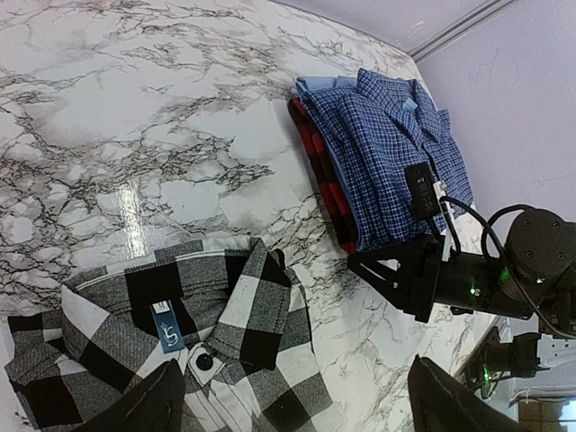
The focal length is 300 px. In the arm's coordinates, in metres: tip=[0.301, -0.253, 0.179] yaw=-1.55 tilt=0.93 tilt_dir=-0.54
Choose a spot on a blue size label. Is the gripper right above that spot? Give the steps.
Blue size label: at (163, 312)
Where the gripper would land: (193, 346)
Error right in the image: about -0.022 m
Error up in the image: about 0.023 m
Image right, in the arm's axes = (cos(yaw), sin(yaw)) = (cos(-1.55), sin(-1.55)) = (0.021, -1.000)
Image up, in the arm's axes = (-sin(yaw), cos(yaw)) = (1.000, 0.021)
Move = error right * image right + error up * image up = -0.022 * (0.021, -1.000) + 0.023 * (1.000, 0.021) = (0.023, 0.022) m
Target = tip + move = (0.301, -0.253) + (0.023, 0.022) = (0.324, -0.231) m
Length of the move = sqrt(0.023^2 + 0.022^2) = 0.032 m
Lined up (within 0.02 m)? 0.032 >= 0.02, so no
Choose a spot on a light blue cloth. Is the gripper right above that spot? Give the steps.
Light blue cloth: at (304, 83)
Where the gripper would land: (193, 346)
Error right in the image: about 0.114 m
Error up in the image: about 0.296 m
Image right, in the arm's axes = (cos(yaw), sin(yaw)) = (cos(-1.55), sin(-1.55)) = (0.021, -1.000)
Image up, in the arm's axes = (-sin(yaw), cos(yaw)) = (1.000, 0.021)
Move = error right * image right + error up * image up = 0.114 * (0.021, -1.000) + 0.296 * (1.000, 0.021) = (0.298, -0.108) m
Target = tip + move = (0.301, -0.253) + (0.298, -0.108) = (0.599, -0.361) m
Length of the move = sqrt(0.298^2 + (-0.108)^2) = 0.317 m
Lined up (within 0.02 m)? 0.317 >= 0.02, so no
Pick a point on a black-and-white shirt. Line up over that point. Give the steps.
Black-and-white shirt: at (247, 360)
Where the gripper would land: (193, 346)
Error right in the image: about 0.040 m
Error up in the image: about -0.011 m
Image right, in the arm's axes = (cos(yaw), sin(yaw)) = (cos(-1.55), sin(-1.55)) = (0.021, -1.000)
Image up, in the arm's axes = (-sin(yaw), cos(yaw)) = (1.000, 0.021)
Move = error right * image right + error up * image up = 0.040 * (0.021, -1.000) + (-0.011) * (1.000, 0.021) = (-0.010, -0.040) m
Target = tip + move = (0.301, -0.253) + (-0.010, -0.040) = (0.291, -0.293) m
Length of the move = sqrt((-0.010)^2 + (-0.040)^2) = 0.041 m
Lined up before the move (within 0.02 m)? 0.041 >= 0.02, so no
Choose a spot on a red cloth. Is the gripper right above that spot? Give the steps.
Red cloth: at (337, 204)
Where the gripper would land: (193, 346)
Error right in the image: about 0.165 m
Error up in the image: about 0.148 m
Image right, in the arm's axes = (cos(yaw), sin(yaw)) = (cos(-1.55), sin(-1.55)) = (0.021, -1.000)
Image up, in the arm's axes = (-sin(yaw), cos(yaw)) = (1.000, 0.021)
Move = error right * image right + error up * image up = 0.165 * (0.021, -1.000) + 0.148 * (1.000, 0.021) = (0.151, -0.162) m
Target = tip + move = (0.301, -0.253) + (0.151, -0.162) = (0.452, -0.415) m
Length of the move = sqrt(0.151^2 + (-0.162)^2) = 0.221 m
Lined up (within 0.02 m)? 0.221 >= 0.02, so no
